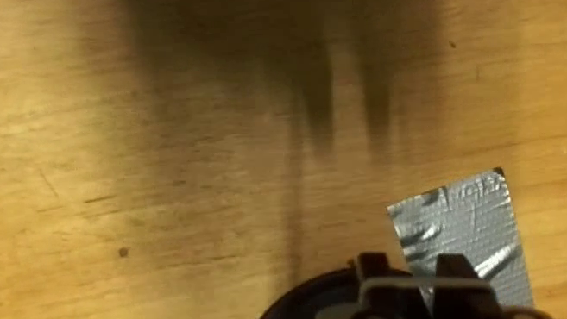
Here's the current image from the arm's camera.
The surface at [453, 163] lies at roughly 24.9 centimeters from the camera.
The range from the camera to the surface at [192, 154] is 24.2 centimeters.
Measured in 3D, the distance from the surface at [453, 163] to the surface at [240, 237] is 9.0 centimeters.
